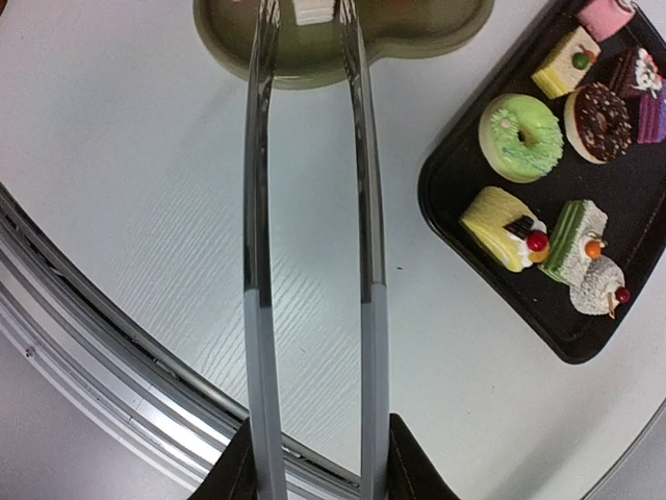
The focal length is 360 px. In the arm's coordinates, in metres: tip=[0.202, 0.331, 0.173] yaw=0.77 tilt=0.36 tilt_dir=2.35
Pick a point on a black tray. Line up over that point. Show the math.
Black tray: pixel (628, 188)
Going straight down, the gripper lands at: (324, 297)
Gap right in the image ~ 0.294 m
Gap up in the image ~ 0.091 m
Image right, in the arm's axes = (cos(yaw), sin(yaw)) = (cos(0.77), sin(0.77)) = (0.718, 0.696)
Image up, in the arm's axes = (-sin(yaw), cos(yaw)) = (-0.696, 0.718)
Move = gap right * image right + gap up * image up = 0.294 * (0.718, 0.696) + 0.091 * (-0.696, 0.718) = (0.148, 0.270) m
New position = tip + move = (0.202, 0.331) + (0.148, 0.270) = (0.350, 0.601) m
Distance to move = sqrt(0.148**2 + 0.270**2) = 0.308 m
Lined up to begin with (within 0.02 m)? 0.308 >= 0.02, so no
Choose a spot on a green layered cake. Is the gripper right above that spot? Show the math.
Green layered cake: pixel (581, 223)
Going straight down, the gripper lands at: (324, 297)
Gap right in the image ~ 0.199 m
Gap up in the image ~ 0.056 m
Image right, in the arm's axes = (cos(yaw), sin(yaw)) = (cos(0.77), sin(0.77)) = (0.718, 0.696)
Image up, in the arm's axes = (-sin(yaw), cos(yaw)) = (-0.696, 0.718)
Move = gap right * image right + gap up * image up = 0.199 * (0.718, 0.696) + 0.056 * (-0.696, 0.718) = (0.104, 0.179) m
New position = tip + move = (0.202, 0.331) + (0.104, 0.179) = (0.306, 0.510) m
Distance to move = sqrt(0.104**2 + 0.179**2) = 0.207 m
Lined up (within 0.02 m)? 0.207 >= 0.02, so no
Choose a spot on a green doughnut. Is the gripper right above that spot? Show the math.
Green doughnut: pixel (521, 140)
Going straight down, the gripper lands at: (324, 297)
Gap right in the image ~ 0.149 m
Gap up in the image ~ 0.118 m
Image right, in the arm's axes = (cos(yaw), sin(yaw)) = (cos(0.77), sin(0.77)) = (0.718, 0.696)
Image up, in the arm's axes = (-sin(yaw), cos(yaw)) = (-0.696, 0.718)
Move = gap right * image right + gap up * image up = 0.149 * (0.718, 0.696) + 0.118 * (-0.696, 0.718) = (0.025, 0.188) m
New position = tip + move = (0.202, 0.331) + (0.025, 0.188) = (0.227, 0.519) m
Distance to move = sqrt(0.025**2 + 0.188**2) = 0.190 m
Lined up (within 0.02 m)? 0.190 >= 0.02, so no
